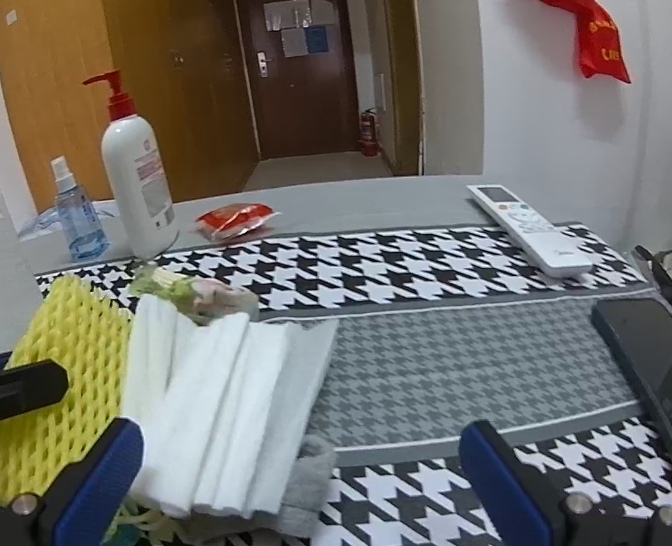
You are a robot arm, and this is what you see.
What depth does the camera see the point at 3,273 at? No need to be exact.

0.23 meters

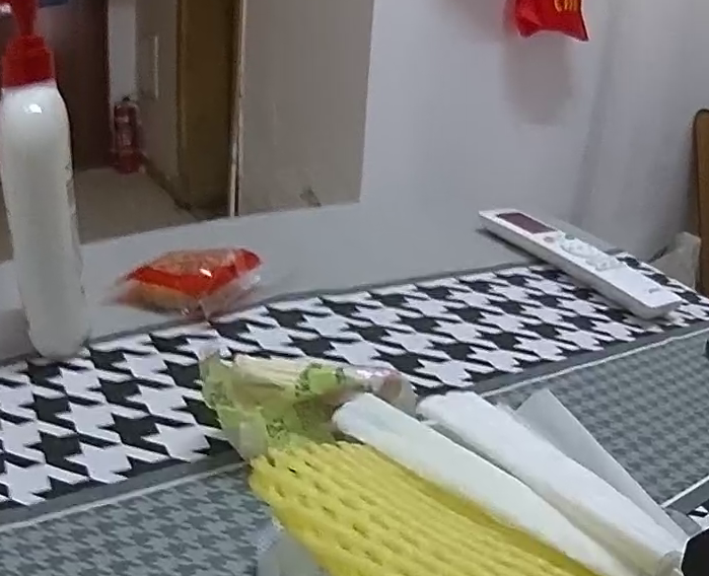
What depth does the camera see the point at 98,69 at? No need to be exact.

3.33 meters

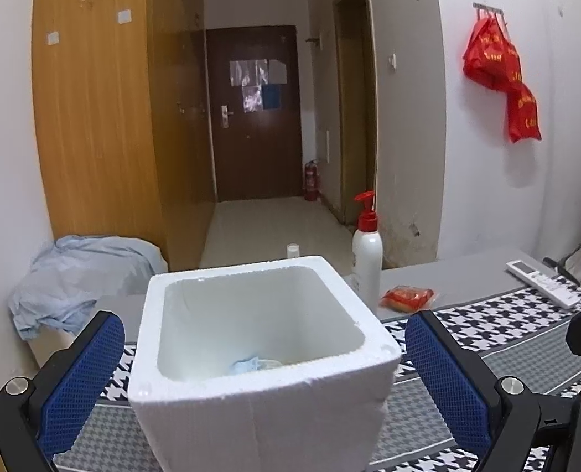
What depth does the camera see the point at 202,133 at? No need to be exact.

3.03 meters

